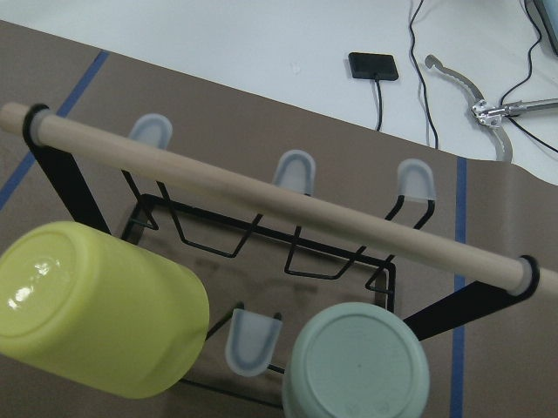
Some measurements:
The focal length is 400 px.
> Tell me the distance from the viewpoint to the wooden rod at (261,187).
0.173 meters
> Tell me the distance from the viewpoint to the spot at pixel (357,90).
0.609 meters
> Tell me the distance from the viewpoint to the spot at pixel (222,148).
0.398 meters
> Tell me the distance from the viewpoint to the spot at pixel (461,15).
0.744 meters
